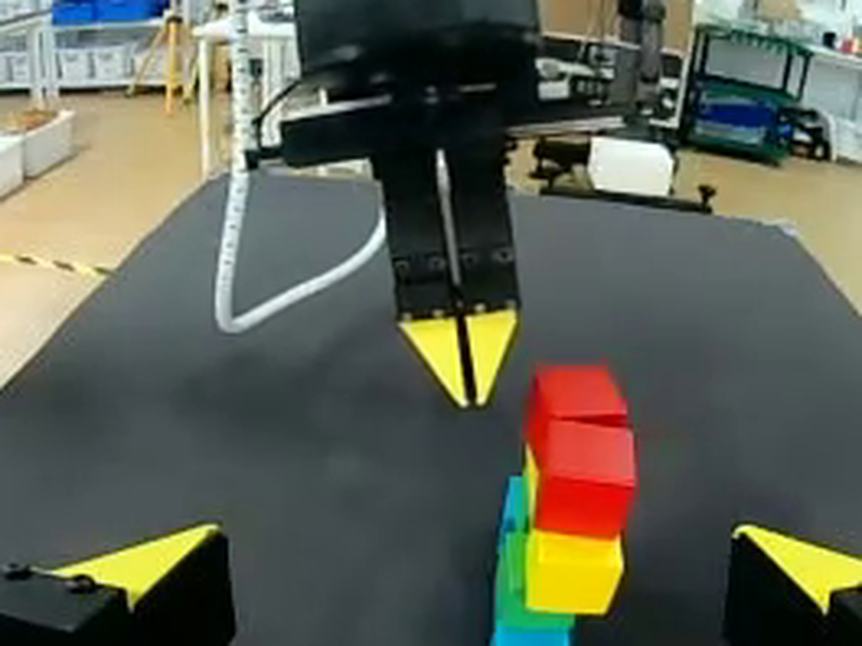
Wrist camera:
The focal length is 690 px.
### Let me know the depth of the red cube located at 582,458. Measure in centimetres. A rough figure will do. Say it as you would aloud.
Twenty-three centimetres.

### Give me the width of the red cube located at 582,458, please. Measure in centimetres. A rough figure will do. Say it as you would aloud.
Three centimetres.

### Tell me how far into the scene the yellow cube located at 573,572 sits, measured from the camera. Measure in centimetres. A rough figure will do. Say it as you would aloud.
Twenty-three centimetres.

